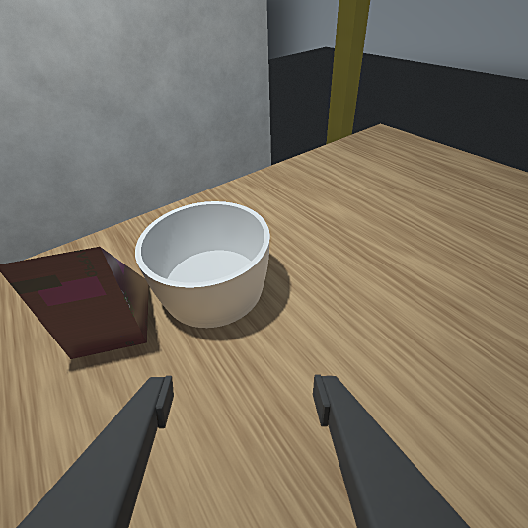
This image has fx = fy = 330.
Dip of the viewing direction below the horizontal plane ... 43°
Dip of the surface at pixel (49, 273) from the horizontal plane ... 90°
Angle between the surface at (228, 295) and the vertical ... 6°
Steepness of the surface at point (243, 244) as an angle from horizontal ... 79°
